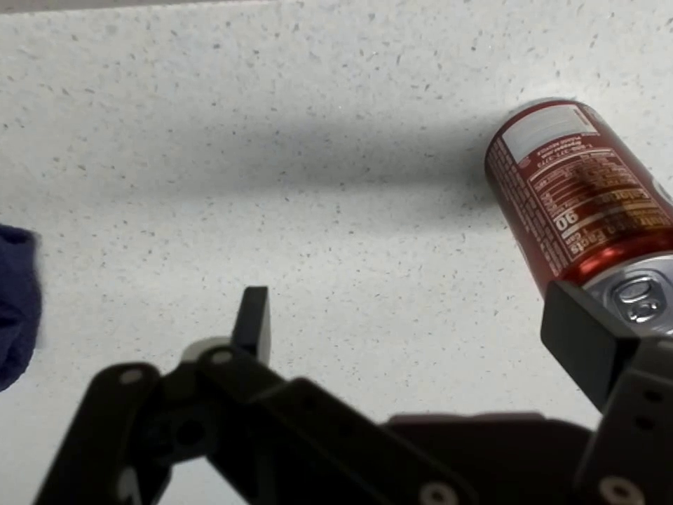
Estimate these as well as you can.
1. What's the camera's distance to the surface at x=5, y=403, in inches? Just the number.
15.6
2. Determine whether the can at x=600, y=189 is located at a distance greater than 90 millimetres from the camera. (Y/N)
Y.
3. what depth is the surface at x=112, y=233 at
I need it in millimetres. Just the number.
282
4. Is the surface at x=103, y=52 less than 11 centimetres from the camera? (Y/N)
N.
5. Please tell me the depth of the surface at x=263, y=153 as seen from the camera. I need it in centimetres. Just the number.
25.3
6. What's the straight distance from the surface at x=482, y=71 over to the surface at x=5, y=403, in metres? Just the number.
0.418
